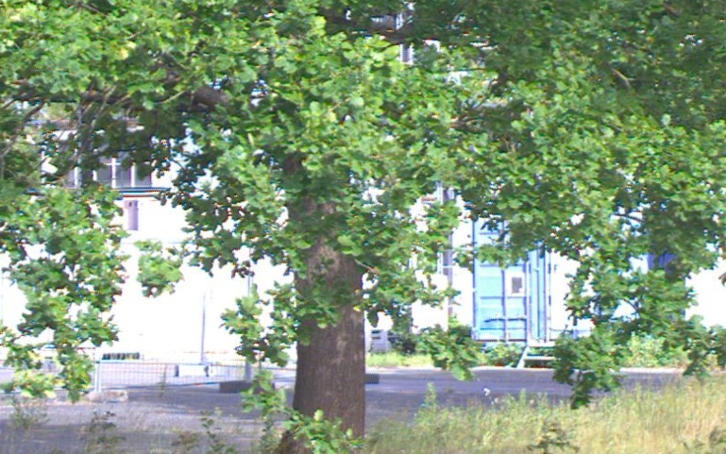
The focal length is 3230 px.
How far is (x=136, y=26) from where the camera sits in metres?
13.9

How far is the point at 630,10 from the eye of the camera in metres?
17.8

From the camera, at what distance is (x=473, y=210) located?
14829 millimetres

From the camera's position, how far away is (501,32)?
1591 cm

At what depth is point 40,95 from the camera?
46.6ft

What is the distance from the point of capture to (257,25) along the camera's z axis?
16.0m

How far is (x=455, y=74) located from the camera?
1557 cm

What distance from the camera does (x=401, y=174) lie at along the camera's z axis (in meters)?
13.6

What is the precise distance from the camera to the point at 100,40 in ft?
43.6
